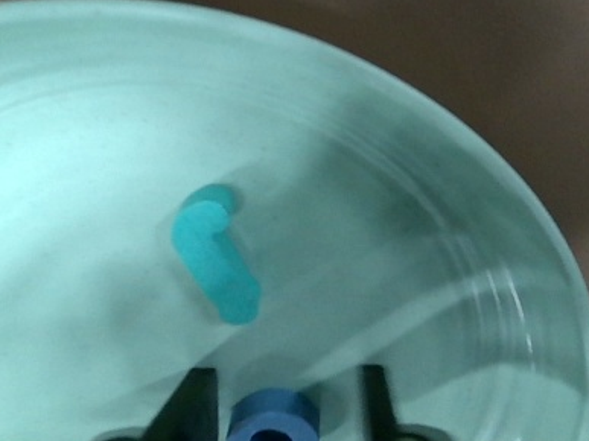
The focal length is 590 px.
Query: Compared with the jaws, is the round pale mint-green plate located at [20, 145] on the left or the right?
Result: left
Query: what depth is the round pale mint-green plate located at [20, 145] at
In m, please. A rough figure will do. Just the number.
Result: 0.12
